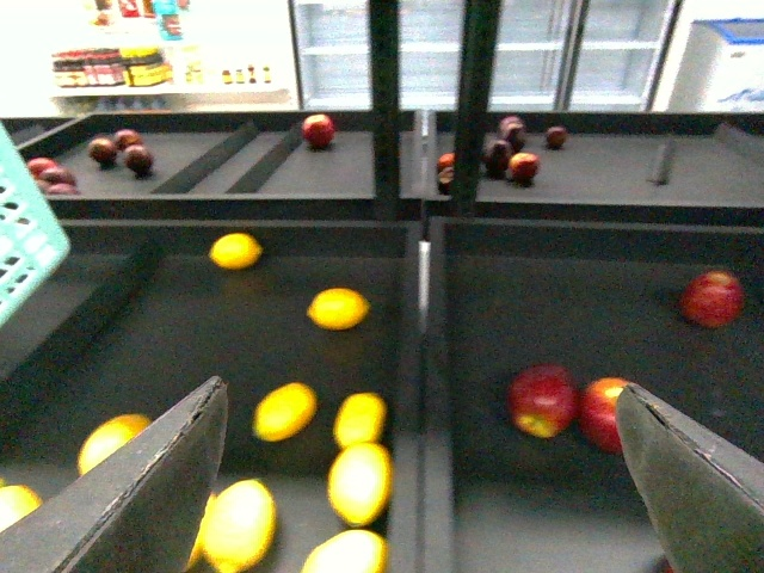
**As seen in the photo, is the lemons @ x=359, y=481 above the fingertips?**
no

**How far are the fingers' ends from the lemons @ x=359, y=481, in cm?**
40.1 cm

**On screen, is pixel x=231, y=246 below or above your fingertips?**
above

